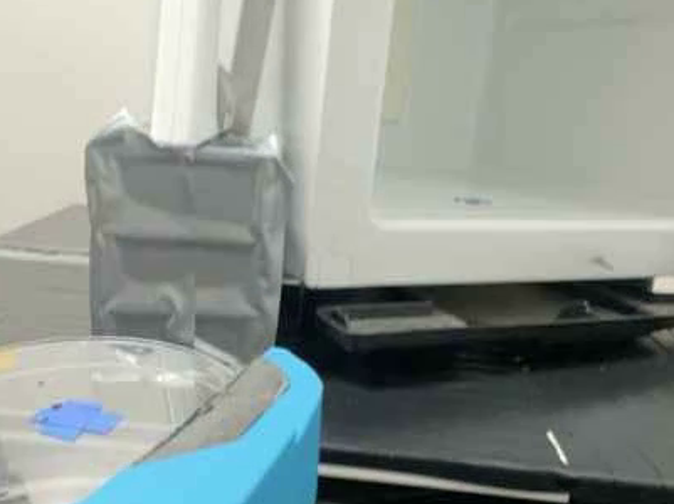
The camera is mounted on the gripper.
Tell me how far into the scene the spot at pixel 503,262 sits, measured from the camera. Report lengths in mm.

431 mm

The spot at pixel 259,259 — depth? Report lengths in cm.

34.1 cm

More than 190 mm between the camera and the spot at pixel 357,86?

yes

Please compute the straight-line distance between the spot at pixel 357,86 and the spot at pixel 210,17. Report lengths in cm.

7.7 cm

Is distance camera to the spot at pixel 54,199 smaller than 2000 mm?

yes

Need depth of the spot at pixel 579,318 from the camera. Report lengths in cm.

42.4 cm

